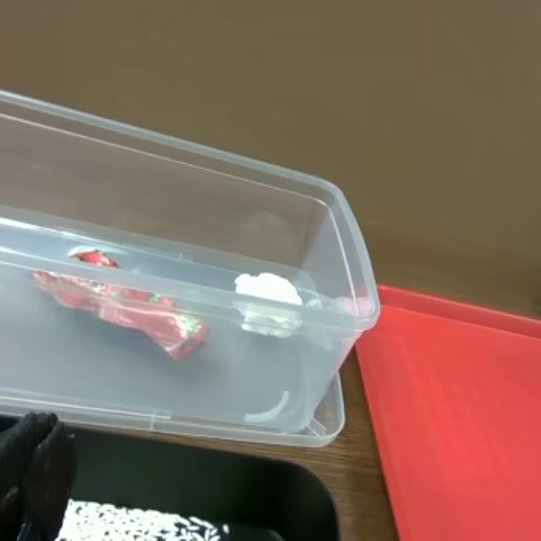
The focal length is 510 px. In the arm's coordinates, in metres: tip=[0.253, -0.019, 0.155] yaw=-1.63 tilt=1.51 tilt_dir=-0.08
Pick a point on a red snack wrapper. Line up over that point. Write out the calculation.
Red snack wrapper: pixel (125, 307)
Where the gripper would land: below the picture
Offset right in the picture ~ -0.065 m
Offset up in the picture ~ 0.126 m
Picture right, in the arm's axes = (cos(yaw), sin(yaw)) = (cos(-1.63), sin(-1.63)) = (-0.059, -0.998)
Picture up, in the arm's axes = (-sin(yaw), cos(yaw)) = (0.998, -0.059)
Move = offset right * picture right + offset up * picture up = -0.065 * (-0.059, -0.998) + 0.126 * (0.998, -0.059) = (0.130, 0.057) m
Target = tip + move = (0.253, -0.019) + (0.130, 0.057) = (0.383, 0.038) m
Length of the move = sqrt(0.130**2 + 0.057**2) = 0.142 m
Lined up to begin with (within 0.02 m)? 0.142 >= 0.02, so no
